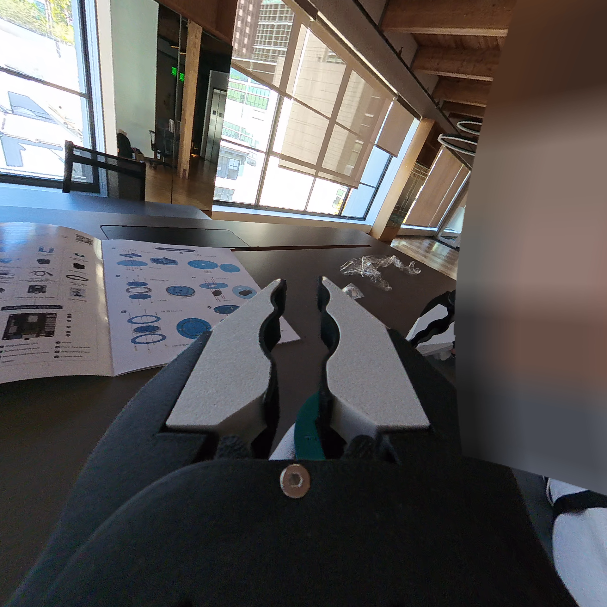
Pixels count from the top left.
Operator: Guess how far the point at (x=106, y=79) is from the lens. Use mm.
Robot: 2078mm
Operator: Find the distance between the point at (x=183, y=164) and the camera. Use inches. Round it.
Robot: 104in
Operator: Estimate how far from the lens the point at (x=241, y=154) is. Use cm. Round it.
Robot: 372cm
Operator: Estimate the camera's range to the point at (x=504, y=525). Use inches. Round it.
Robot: 2in
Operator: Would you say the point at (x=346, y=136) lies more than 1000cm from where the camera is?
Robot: no
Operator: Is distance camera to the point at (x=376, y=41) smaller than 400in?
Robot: yes
